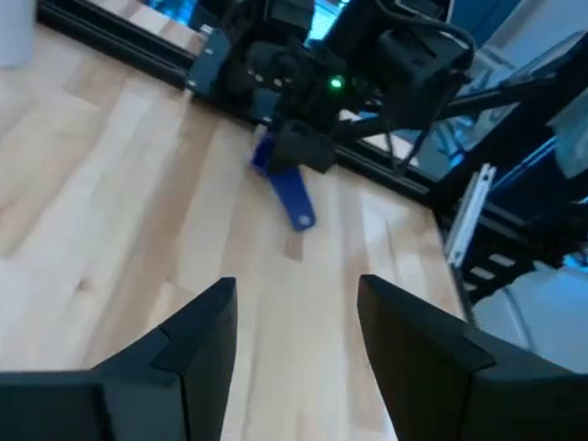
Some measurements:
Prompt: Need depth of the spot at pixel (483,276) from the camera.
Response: 84.1 centimeters or so.

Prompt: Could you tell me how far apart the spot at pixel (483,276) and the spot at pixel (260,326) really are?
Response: I get 62.8 centimeters.

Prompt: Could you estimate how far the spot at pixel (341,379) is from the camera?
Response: The depth is 38.1 centimeters.

